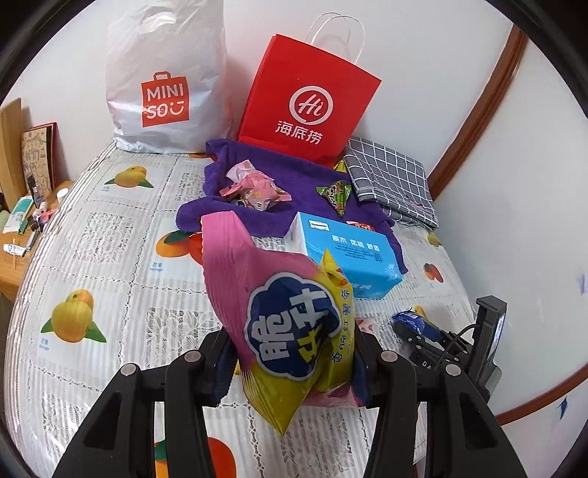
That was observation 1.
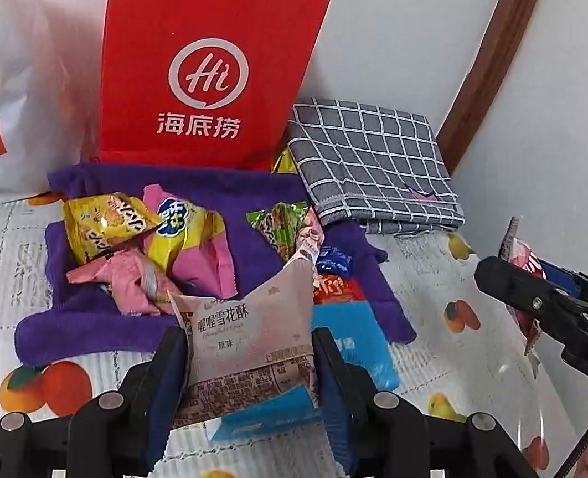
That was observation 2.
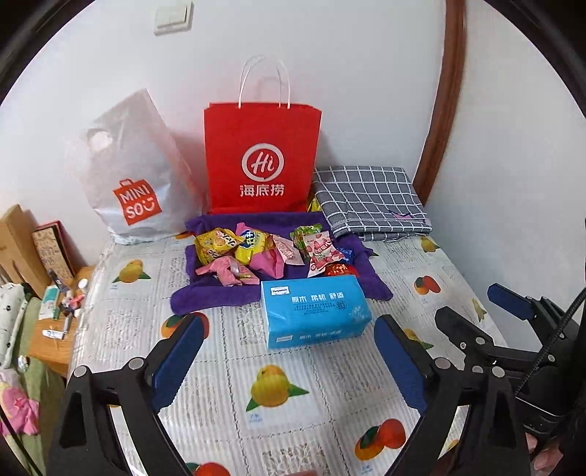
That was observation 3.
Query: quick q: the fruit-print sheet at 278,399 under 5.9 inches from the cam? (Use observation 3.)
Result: no
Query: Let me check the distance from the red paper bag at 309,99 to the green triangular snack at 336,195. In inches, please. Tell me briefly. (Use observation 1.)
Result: Looks like 7.7 inches.
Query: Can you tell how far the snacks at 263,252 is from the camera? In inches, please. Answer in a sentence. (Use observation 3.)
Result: The depth is 15.6 inches.
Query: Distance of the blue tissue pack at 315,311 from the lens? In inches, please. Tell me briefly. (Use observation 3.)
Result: Close to 11.8 inches.
